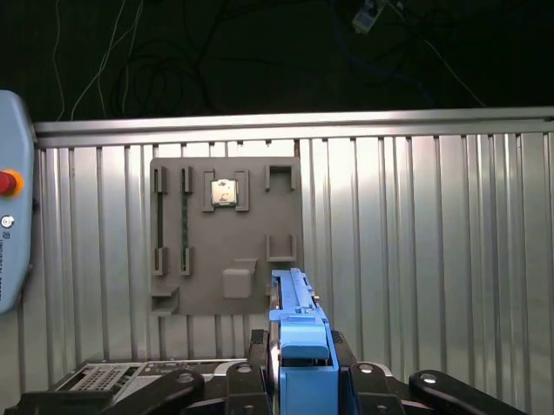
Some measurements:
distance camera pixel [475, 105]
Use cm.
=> 134.7 cm
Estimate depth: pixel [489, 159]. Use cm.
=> 49.3 cm
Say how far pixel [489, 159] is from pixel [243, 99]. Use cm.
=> 100.8 cm
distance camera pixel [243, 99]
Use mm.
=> 1332 mm
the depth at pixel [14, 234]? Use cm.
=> 44.5 cm
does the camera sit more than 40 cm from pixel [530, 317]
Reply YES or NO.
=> YES
